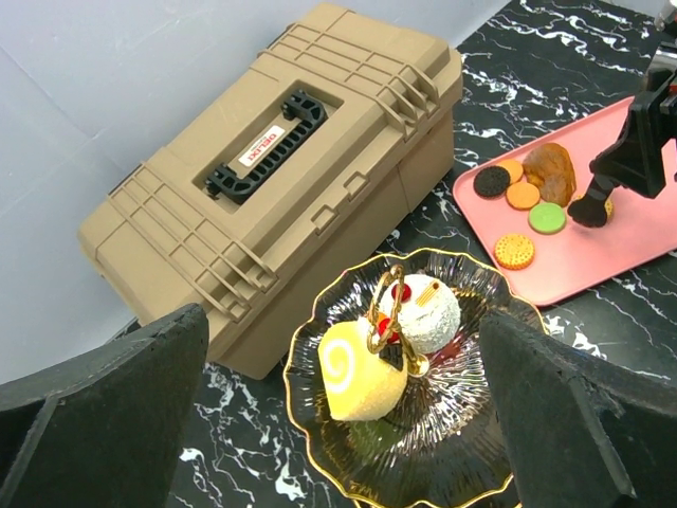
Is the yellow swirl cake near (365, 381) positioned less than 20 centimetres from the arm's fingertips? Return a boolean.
true
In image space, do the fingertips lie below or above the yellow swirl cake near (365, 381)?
above
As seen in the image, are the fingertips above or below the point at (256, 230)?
below
